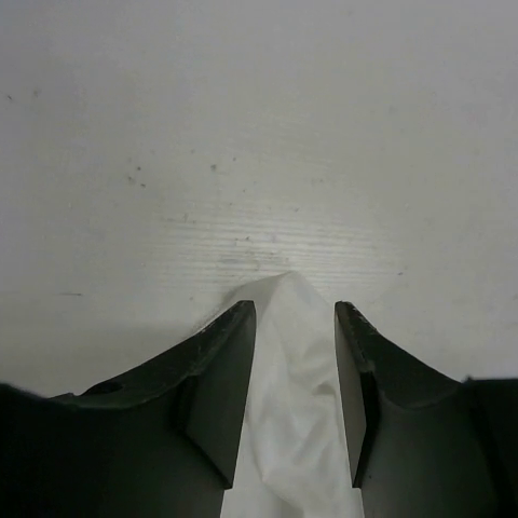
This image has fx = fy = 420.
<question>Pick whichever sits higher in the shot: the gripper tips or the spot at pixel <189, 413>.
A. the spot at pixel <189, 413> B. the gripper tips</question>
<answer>B</answer>
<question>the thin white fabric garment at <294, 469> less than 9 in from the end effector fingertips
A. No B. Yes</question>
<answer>B</answer>
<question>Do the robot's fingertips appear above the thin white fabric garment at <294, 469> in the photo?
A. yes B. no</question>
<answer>A</answer>
